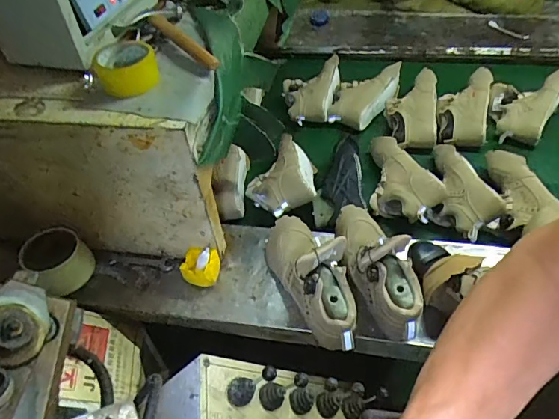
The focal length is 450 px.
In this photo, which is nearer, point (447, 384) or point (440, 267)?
point (447, 384)

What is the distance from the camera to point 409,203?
3.138ft

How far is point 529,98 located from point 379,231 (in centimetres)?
60.5

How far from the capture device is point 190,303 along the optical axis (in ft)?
2.803

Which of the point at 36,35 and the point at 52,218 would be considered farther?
the point at 52,218

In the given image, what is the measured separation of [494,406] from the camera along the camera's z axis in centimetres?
33.1

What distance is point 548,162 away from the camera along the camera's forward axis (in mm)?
1090

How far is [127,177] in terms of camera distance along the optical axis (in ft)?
2.498

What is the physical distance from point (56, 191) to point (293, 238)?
44.8 cm

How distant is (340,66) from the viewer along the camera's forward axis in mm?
1308

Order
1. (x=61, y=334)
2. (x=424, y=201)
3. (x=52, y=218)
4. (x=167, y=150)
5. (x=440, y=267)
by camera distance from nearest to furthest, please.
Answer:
(x=61, y=334), (x=167, y=150), (x=440, y=267), (x=52, y=218), (x=424, y=201)

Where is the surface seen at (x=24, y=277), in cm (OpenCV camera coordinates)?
(-17.6, 4.7, 30.9)

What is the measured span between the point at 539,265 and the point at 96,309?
78.9cm

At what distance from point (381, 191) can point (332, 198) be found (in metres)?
0.110

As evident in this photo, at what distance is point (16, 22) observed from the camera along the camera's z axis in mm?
726

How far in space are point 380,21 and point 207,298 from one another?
1164 millimetres

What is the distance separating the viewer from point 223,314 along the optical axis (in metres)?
0.840

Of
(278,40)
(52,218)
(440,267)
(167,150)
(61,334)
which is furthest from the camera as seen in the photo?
(278,40)

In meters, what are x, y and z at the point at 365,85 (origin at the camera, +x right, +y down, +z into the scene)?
(0.242, -0.346, 1.251)

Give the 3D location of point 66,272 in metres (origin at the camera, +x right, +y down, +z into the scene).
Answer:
(-0.422, 0.125, 0.883)

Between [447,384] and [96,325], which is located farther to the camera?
[96,325]

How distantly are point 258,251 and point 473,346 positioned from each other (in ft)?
2.025

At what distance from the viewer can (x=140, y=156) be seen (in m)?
0.717
